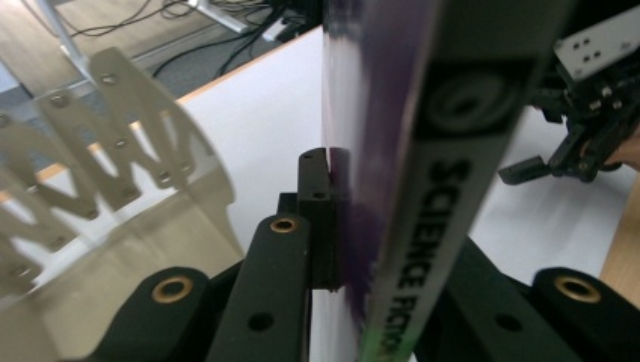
depth diff the point at 577,49 - the point at 177,338 (m) = 0.193
estimated depth of the point at 628,207 (m) = 0.354
the point at 180,228 distance from lens (m) = 0.331
estimated 3D distance, the point at 577,49 to the point at 180,228 (m) = 0.376
the point at 32,223 z-depth (m) = 0.266
more remote of the point at 209,32 and the point at 577,115 = point at 209,32
Euclidean distance the point at 628,207 to the point at 209,32 (m) = 2.043
